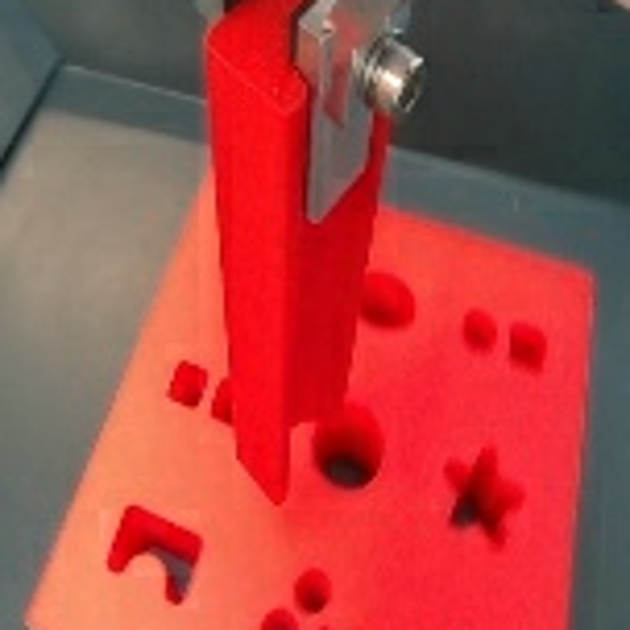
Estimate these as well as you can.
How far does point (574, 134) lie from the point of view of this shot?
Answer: 43.5 cm
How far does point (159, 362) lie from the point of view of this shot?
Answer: 34.4 cm
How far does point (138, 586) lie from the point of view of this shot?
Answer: 29.7 cm
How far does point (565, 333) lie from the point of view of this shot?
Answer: 35.3 cm
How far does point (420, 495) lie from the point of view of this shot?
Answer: 31.6 cm
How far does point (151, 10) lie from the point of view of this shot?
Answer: 46.5 cm
